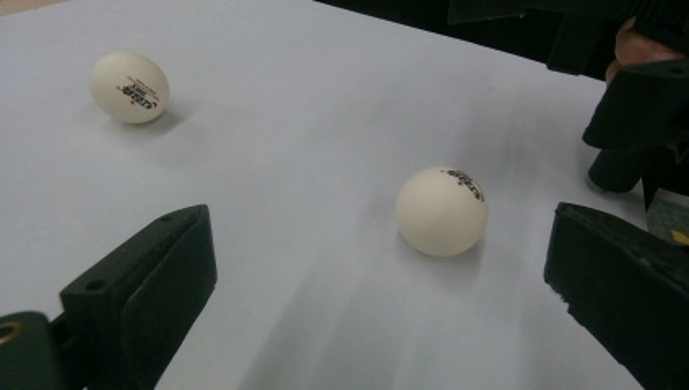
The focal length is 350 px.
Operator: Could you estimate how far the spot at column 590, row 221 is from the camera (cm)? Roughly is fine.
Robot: Depth: 7 centimetres.
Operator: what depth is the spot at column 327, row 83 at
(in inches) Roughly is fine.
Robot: The camera is 11 inches from the spot at column 327, row 83.
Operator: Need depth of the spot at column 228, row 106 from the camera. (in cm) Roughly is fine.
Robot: It's about 24 centimetres away.
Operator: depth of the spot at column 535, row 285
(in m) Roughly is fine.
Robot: Depth: 0.16 metres.
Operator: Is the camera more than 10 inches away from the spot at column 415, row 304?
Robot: No.
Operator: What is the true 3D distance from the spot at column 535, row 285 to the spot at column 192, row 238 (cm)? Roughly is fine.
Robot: Roughly 15 centimetres.
